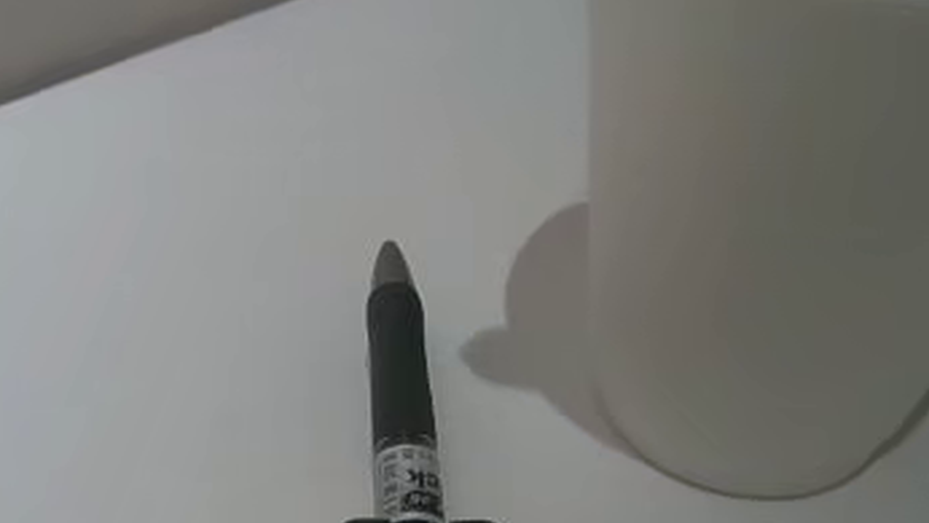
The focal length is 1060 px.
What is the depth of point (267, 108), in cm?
29.9
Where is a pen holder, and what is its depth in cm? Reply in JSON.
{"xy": [841, 138], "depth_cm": 13.2}
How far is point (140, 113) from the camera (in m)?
0.30
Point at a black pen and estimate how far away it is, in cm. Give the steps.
Pixel: (404, 430)
Edges: (376, 507), (442, 502)
Size in pixels = √((442 - 376)² + (507 - 502)²) = 66 px
True size ≈ 1.1 cm
Depth = focal length · true size / size in pixels = 1060 · 1.1 / 66 = 17.7 cm
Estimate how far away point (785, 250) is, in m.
0.15
